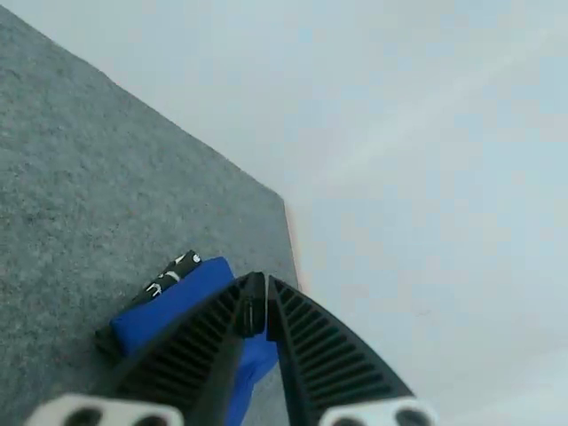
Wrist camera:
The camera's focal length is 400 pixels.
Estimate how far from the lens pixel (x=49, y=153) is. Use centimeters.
41 centimetres
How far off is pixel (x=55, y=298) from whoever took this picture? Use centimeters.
34 centimetres
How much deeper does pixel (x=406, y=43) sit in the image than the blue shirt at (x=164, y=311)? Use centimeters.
20 centimetres
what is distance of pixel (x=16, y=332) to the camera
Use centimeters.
31 centimetres
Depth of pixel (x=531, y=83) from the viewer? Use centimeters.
58 centimetres
